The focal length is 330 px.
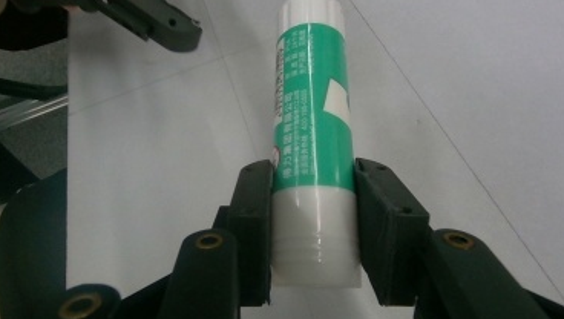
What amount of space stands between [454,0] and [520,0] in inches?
1.39

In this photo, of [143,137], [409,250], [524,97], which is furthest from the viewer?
[143,137]

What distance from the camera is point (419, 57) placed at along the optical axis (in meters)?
0.19

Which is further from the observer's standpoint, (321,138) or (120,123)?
(120,123)

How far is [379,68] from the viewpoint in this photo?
191 mm

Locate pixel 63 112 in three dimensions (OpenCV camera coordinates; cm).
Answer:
(-83.8, -17.9, 127.6)

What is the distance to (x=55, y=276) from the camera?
0.817ft

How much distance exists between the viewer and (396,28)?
203 millimetres

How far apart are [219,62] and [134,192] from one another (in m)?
0.10

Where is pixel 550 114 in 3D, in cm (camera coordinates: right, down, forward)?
(12.9, -2.2, 15.9)

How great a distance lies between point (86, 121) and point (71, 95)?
30 mm

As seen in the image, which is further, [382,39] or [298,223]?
[382,39]

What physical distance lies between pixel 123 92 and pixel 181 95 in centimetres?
4.2

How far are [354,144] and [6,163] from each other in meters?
0.40

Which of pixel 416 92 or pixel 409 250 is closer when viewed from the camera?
pixel 409 250

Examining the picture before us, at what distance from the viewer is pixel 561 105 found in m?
0.16

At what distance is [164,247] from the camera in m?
0.16

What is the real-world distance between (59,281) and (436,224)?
0.26 m

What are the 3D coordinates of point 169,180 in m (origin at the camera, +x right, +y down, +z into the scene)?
(-0.061, 0.011, 0.179)

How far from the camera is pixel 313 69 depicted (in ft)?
0.30

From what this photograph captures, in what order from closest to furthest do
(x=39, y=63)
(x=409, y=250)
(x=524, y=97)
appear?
(x=409, y=250)
(x=524, y=97)
(x=39, y=63)

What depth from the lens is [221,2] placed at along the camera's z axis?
0.24 m

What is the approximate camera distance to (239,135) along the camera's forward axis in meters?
0.18
